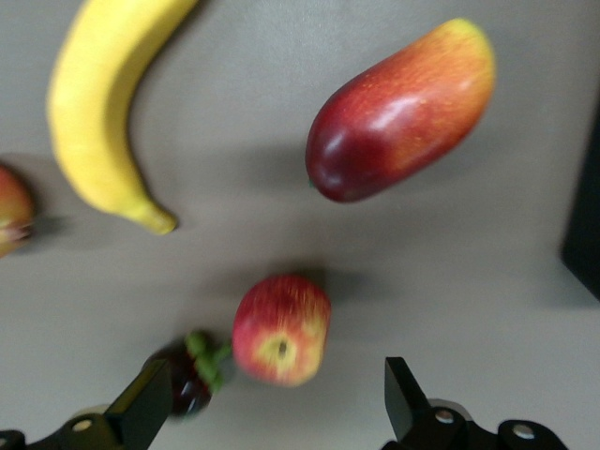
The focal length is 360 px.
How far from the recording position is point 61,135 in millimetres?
219

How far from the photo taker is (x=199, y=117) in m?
0.246

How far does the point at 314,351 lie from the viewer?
0.240 meters

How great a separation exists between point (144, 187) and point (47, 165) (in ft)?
0.243

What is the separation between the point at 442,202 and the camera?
0.257 meters

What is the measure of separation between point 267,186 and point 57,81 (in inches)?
5.47

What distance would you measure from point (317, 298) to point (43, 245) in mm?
227

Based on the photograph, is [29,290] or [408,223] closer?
[408,223]

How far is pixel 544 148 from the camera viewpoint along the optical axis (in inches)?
9.39

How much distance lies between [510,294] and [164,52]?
30.4 centimetres

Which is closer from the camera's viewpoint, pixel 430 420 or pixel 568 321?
pixel 430 420

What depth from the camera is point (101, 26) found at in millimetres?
195

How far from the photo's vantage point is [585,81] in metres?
0.222

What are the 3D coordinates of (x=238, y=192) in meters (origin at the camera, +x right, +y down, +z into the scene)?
(-0.047, -0.027, 0.265)

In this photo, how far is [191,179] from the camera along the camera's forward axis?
26.3 centimetres

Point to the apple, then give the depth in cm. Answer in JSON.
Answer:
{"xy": [281, 328], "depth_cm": 23.2}

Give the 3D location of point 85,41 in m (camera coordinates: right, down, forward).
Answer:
(-0.119, -0.103, 0.198)

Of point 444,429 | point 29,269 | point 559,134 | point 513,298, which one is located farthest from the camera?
point 29,269
